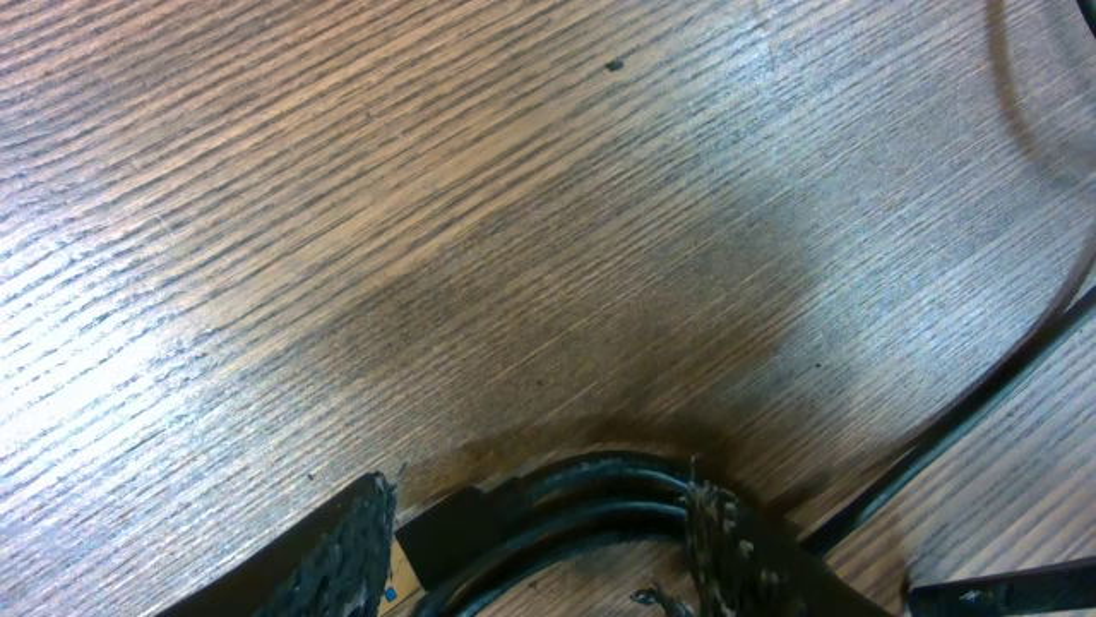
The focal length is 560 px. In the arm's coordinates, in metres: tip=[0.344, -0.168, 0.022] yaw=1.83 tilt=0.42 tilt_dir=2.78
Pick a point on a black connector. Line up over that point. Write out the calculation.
Black connector: at (449, 532)
Going straight down, the gripper lands at: (506, 436)
Gap right in the image ~ -0.014 m
Gap up in the image ~ -0.021 m
Image right, in the arm's axes = (cos(yaw), sin(yaw)) = (cos(1.83), sin(1.83)) = (-0.256, 0.967)
Image up, in the arm's axes = (-sin(yaw), cos(yaw)) = (-0.967, -0.256)
Move = gap right * image right + gap up * image up = -0.014 * (-0.256, 0.967) + (-0.021) * (-0.967, -0.256) = (0.024, -0.008) m
New position = tip + move = (0.344, -0.168) + (0.024, -0.008) = (0.368, -0.176) m
Distance to move = sqrt(0.024**2 + (-0.008)**2) = 0.025 m
Lined up before moving (within 0.02 m)? 0.025 >= 0.02, so no
